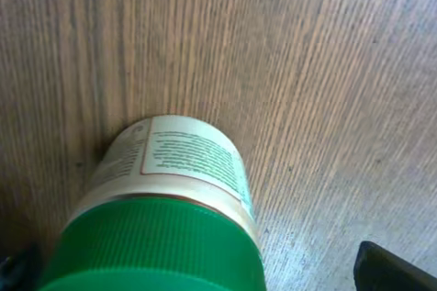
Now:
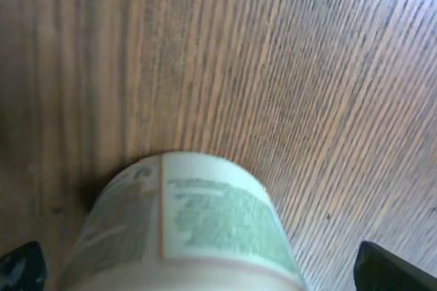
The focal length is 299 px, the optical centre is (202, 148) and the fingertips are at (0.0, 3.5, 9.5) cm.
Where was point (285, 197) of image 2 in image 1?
[252, 152]
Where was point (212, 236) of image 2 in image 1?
[176, 162]
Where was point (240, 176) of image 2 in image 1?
[209, 132]
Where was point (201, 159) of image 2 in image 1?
[181, 119]
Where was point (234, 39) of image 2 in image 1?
[202, 27]
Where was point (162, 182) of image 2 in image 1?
[149, 133]
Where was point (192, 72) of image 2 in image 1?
[172, 55]
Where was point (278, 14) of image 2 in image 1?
[233, 7]
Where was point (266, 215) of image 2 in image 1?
[224, 157]
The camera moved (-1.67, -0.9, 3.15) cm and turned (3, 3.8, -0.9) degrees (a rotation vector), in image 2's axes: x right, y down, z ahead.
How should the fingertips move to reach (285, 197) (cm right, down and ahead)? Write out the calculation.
In image 1: (252, 152)
Lens distortion: small
Corrected for the turn = (252, 152) rotated by (-3, -3.8, 0.9) degrees = (232, 168)
Disparity in x = 232 - 285 = -53 px
Pixels from centre = 232 - 202 = 30 px
Depth = (focal length * move right - pixels from centre * move ahead) / disparity = (299 * (-1.67) - 30 * 3.15) / (-53) = (-499.33 - 94.5) / (-53) = -593.83 / (-53) = 11.2 cm
Right of the camera = (x - centre x) * depth / focal length = (285 - 202) * 11.2 / 299 = 3.1 cm
Down from the camera = (y - centre y) * depth / focal length = (197 - 148) * 11.2 / 299 = 1.8 cm
From the fingertips = (right, down, depth) - fingertips = (3.1, 1.8, 11.2) - (0.0, 3.5, 9.5) = (3.1, -1.7, 1.7) cm
Between the fingers? no
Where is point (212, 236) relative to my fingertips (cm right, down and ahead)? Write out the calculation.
In image 1: (176, 162)
Lens distortion: small
Corrected for the turn = (176, 162) rotated by (-3, -3.8, 0.9) degrees = (155, 177)
Disparity in y = 177 - 236 = -59 px
Pixels from centre = 177 - 148 = 29 px
Depth = (focal length * move down - pixels from centre * move ahead) / disparity = (299 * (-0.9) - 29 * 3.15) / (-59) = (-269.1 - 91.35) / (-59) = -360.45 / (-59) = 6.1 cm
Right of the camera = (x - centre x) * depth / focal length = (212 - 202) * 6.1 / 299 = 0.2 cm
Down from the camera = (y - centre y) * depth / focal length = (236 - 148) * 6.1 / 299 = 1.8 cm
From the fingertips = (right, down, depth) - fingertips = (0.2, 1.8, 6.1) - (0.0, 3.5, 9.5) = (0.2, -1.7, -3.4) cm
Between the fingers? no
